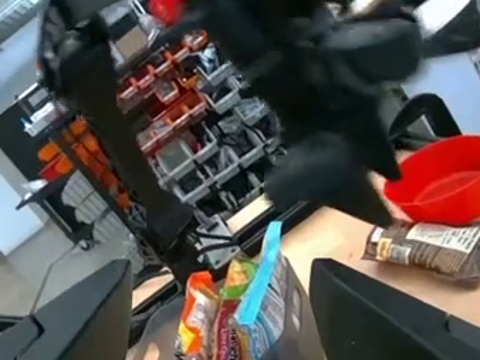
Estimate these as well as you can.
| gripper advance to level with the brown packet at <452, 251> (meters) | 0.289 |
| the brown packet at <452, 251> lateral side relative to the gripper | right |
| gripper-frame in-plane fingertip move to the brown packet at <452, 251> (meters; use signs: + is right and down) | [0.249, 0.141] |
